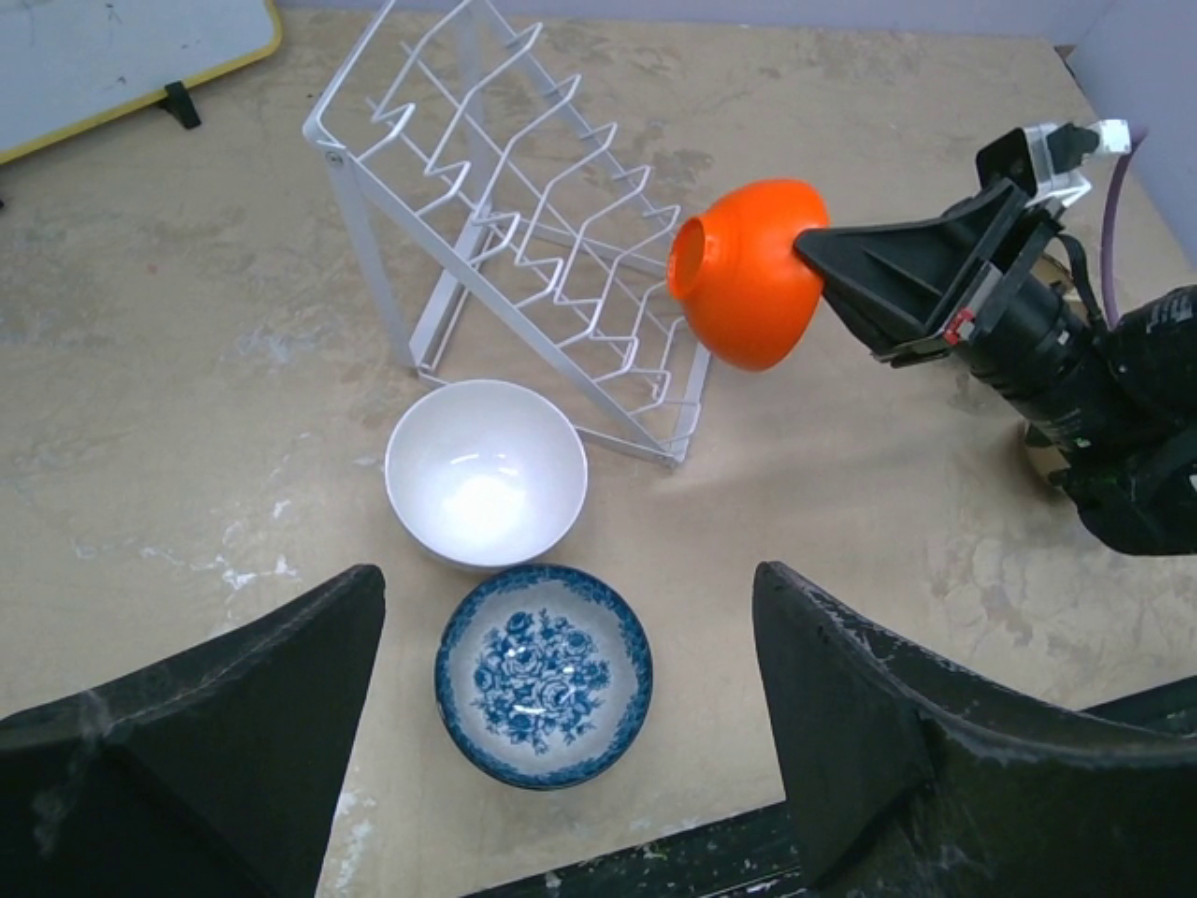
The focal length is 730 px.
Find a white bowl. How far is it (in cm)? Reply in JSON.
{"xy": [483, 468], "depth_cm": 46.7}
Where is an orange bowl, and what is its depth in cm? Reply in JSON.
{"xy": [745, 290], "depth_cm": 38.1}
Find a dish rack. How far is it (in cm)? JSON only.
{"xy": [475, 154], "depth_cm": 53.6}
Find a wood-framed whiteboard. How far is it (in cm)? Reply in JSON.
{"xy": [85, 64], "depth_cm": 50.0}
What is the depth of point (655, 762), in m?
0.44
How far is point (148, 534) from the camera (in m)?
0.43
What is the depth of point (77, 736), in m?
0.07
